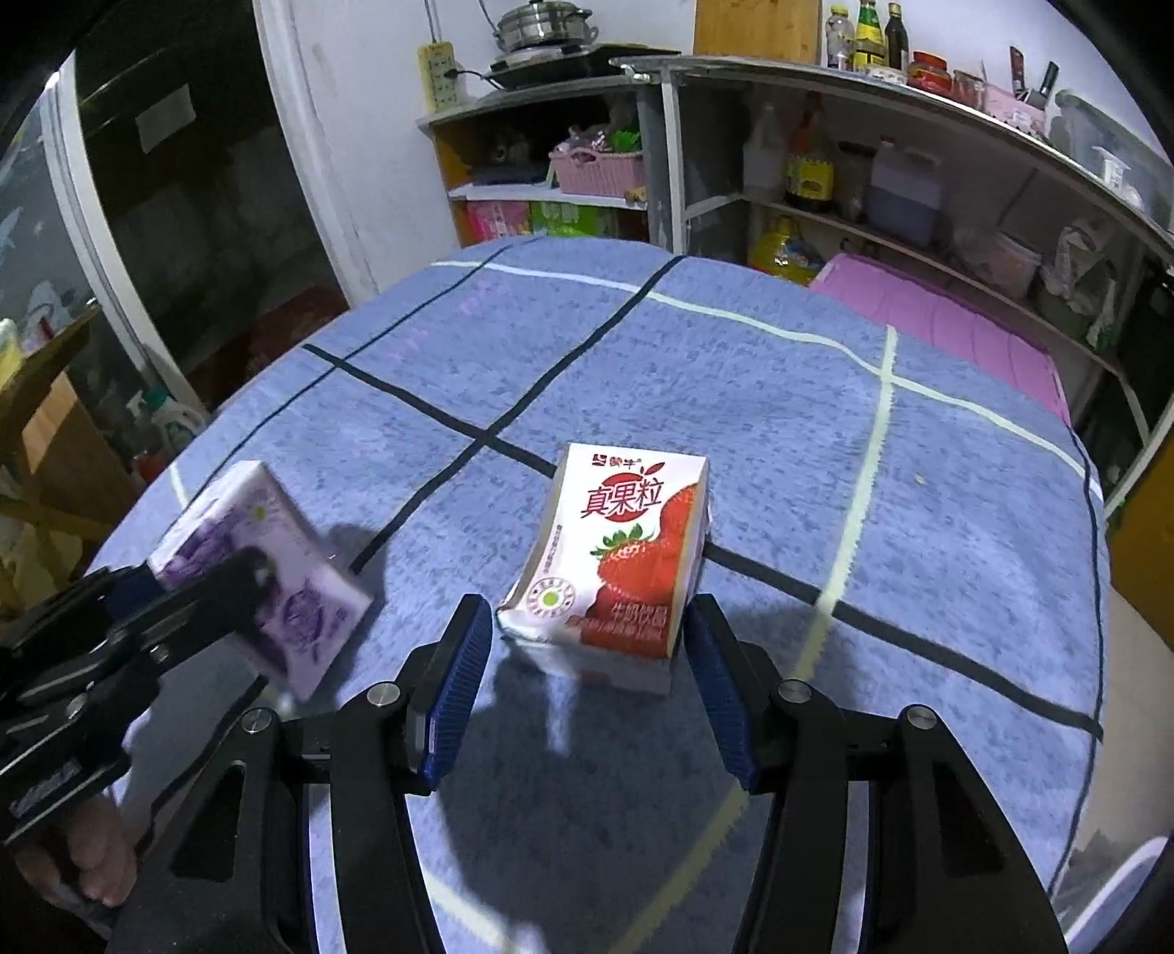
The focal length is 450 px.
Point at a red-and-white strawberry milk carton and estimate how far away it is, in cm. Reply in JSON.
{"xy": [601, 594], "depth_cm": 12.1}
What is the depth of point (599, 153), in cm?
68.8
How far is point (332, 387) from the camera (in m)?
0.268
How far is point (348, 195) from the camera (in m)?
0.870
